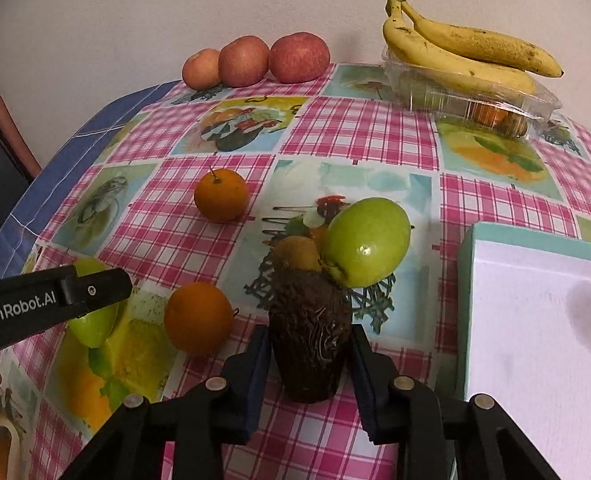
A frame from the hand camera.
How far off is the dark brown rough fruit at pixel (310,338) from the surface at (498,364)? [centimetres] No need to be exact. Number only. 10
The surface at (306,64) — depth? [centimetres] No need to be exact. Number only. 28
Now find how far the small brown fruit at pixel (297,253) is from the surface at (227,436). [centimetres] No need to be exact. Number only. 9
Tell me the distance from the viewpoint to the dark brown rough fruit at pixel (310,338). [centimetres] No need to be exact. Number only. 10
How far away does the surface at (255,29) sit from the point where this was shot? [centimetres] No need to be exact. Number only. 33
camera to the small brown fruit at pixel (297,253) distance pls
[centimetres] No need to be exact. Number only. 13
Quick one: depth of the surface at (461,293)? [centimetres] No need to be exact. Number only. 11
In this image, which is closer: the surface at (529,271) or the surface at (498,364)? surface at (498,364)
